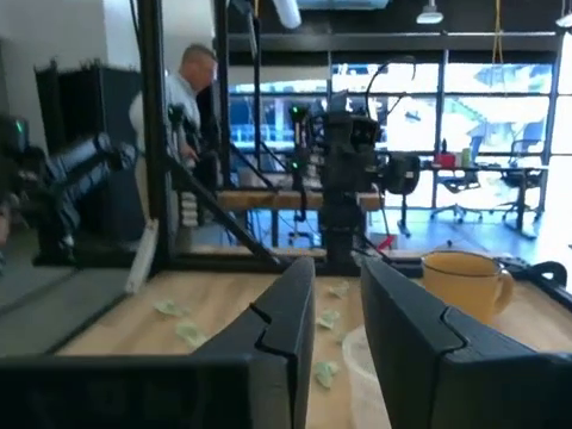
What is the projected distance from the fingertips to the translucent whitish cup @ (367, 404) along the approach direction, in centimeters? Around 14.7 cm
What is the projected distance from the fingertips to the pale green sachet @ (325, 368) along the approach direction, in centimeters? Around 26.8 cm
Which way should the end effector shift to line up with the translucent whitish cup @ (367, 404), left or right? Right
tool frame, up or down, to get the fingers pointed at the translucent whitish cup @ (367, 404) Down
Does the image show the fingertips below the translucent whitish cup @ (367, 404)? No
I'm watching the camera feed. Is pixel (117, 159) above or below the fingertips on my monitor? Above
